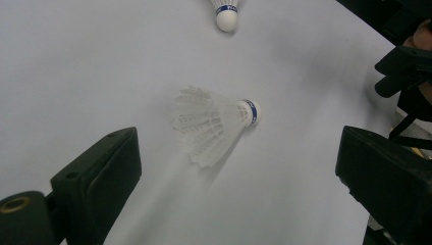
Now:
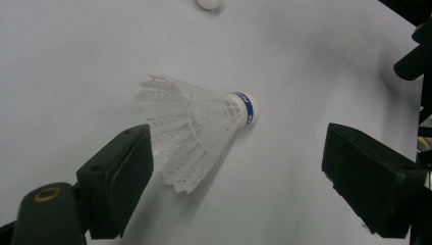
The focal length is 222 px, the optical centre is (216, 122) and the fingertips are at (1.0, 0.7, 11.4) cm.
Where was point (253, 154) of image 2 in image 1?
[255, 146]
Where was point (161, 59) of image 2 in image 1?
[190, 70]
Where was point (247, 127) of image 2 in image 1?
[251, 125]
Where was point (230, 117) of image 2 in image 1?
[241, 118]
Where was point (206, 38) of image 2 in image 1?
[223, 54]
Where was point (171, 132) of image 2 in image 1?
[196, 125]
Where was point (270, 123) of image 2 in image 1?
[270, 123]
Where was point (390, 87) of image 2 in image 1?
[372, 101]
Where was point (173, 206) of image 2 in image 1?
[196, 177]
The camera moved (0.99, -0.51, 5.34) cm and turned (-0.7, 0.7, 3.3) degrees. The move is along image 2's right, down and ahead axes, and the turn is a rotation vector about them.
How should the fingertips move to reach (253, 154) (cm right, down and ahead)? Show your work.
Match in image 1: (255, 146)
Lens distortion: small
Corrected for the turn = (255, 146) rotated by (0.7, -0.7, -3.3) degrees = (253, 141)
Disparity in y = 141 − 154 = -13 px
Pixels from centre = 141 − 122 = 19 px
Depth = (focal length × move down − pixels from centre × move ahead) / disparity = (222 × (-0.51) − 19 × 5.34) / (-13) = (-113.22 − 101.46) / (-13) = -214.68 / (-13) = 16.5 cm
Right of the camera = (x − centre x) × depth / focal length = (253 − 216) × 16.5 / 222 = 2.8 cm
Down from the camera = (y − centre y) × depth / focal length = (154 − 122) × 16.5 / 222 = 2.4 cm
From the fingertips = (right, down, depth) − fingertips = (2.8, 2.4, 16.5) − (1.0, 0.7, 11.4) = (1.8, 1.7, 5.1) cm
Is that point where the fingertips would close? no
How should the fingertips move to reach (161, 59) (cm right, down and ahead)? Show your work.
Match in image 1: (190, 70)
Lens distortion: small
Corrected for the turn = (190, 70) rotated by (0.7, -0.7, -3.3) degrees = (184, 69)
Disparity in x = 184 − 161 = 23 px
Pixels from centre = 184 − 216 = -32 px
Depth = (focal length × move right − pixels from centre × move ahead) / disparity = (222 × 0.99 − (-32) × 5.34) / 23 = (219.78 − (-170.88)) / 23 = 390.66 / 23 = 17.0 cm
Right of the camera = (x − centre x) × depth / focal length = (161 − 216) × 17.0 / 222 = -4.2 cm
Down from the camera = (y − centre y) × depth / focal length = (59 − 122) × 17.0 / 222 = -4.8 cm
From the fingertips = (right, down, depth) − fingertips = (-4.2, -4.8, 17.0) − (1.0, 0.7, 11.4) = (-5.2, -5.5, 5.6) cm
Is that point where the fingertips would close? no
